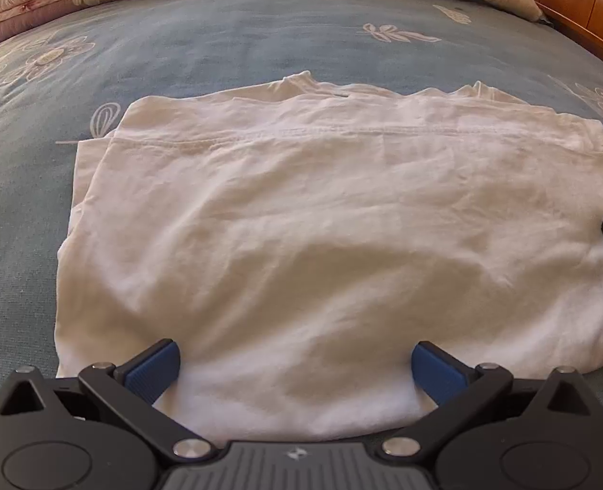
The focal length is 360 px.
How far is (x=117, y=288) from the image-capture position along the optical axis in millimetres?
140

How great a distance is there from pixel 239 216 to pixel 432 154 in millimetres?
124

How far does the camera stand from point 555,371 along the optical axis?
7.7 cm

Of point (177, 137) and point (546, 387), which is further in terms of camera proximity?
point (177, 137)

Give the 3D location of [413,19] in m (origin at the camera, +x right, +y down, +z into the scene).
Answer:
(0.177, -0.359, 0.463)

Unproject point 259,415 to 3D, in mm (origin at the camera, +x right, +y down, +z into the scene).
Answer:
(-16, 63, 121)

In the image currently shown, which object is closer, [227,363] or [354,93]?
[227,363]

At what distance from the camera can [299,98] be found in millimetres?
245

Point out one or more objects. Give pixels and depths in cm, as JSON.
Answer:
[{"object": "white garment", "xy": [324, 223], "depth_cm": 16.6}, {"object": "blue flowered bedsheet", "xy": [37, 138], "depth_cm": 22.9}]

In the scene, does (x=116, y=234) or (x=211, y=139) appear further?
(x=211, y=139)

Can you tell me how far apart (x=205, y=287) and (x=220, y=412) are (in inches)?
2.05

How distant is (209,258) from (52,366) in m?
0.089

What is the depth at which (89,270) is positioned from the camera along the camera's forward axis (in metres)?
0.140

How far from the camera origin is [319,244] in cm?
15.5

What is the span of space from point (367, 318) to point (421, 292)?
0.027 meters

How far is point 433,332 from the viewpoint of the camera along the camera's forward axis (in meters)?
0.138

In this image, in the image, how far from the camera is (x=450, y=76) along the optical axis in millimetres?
320

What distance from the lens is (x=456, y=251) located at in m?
0.157
